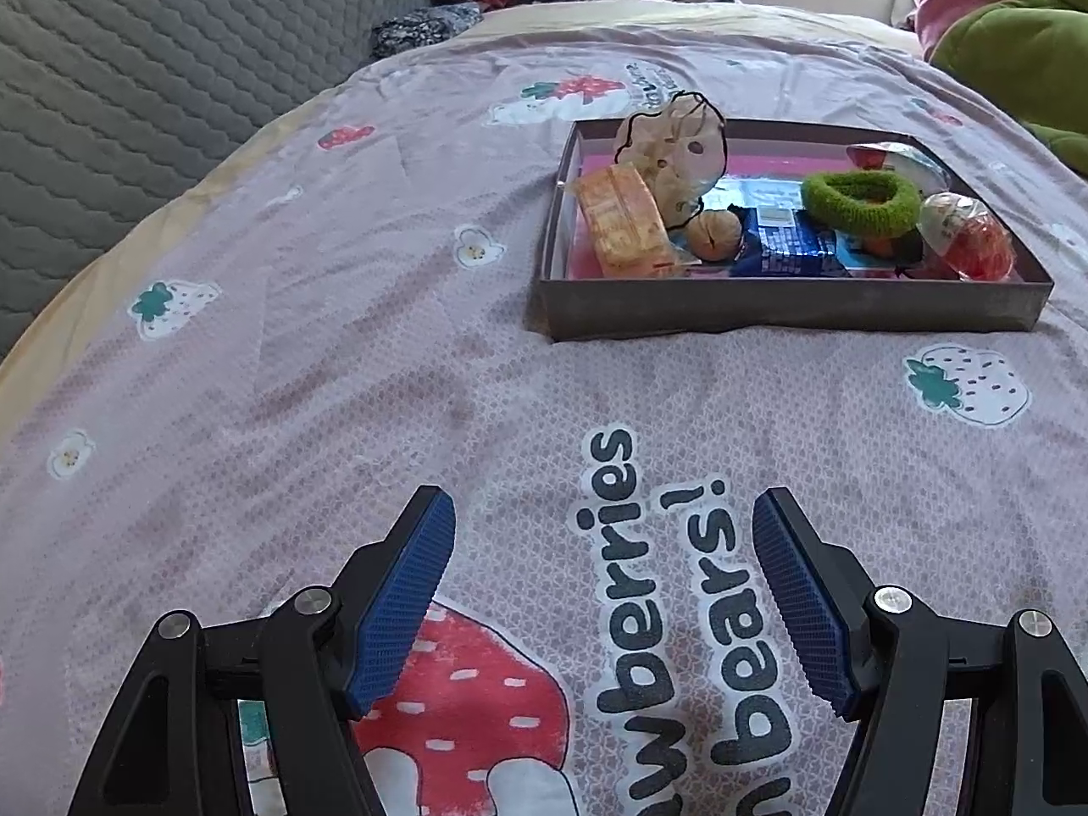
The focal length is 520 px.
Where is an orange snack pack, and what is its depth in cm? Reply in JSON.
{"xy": [621, 222], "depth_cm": 26.5}
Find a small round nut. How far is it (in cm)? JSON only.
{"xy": [713, 234], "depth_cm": 27.6}
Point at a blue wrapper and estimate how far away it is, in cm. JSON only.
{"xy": [781, 241], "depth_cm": 26.3}
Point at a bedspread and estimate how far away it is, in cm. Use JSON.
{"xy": [277, 369], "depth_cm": 23.0}
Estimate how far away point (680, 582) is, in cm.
15.8
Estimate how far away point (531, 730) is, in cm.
12.0
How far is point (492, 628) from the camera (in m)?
0.146
